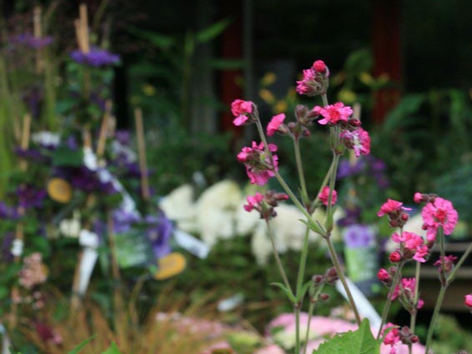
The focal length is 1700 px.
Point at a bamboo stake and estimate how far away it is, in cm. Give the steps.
Location: (142, 152)
Edges: (138, 107), (147, 200)
Size in the image = √((147 - 138)² + (200 - 107)²) = 93 px
Actual size ≈ 21.5 cm
Distance = focal length × actual size / size in the image = 1700 × 21.5 / 93 = 393.0 cm
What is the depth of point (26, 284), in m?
3.73
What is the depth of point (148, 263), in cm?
385.8
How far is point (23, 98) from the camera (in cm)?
404.8
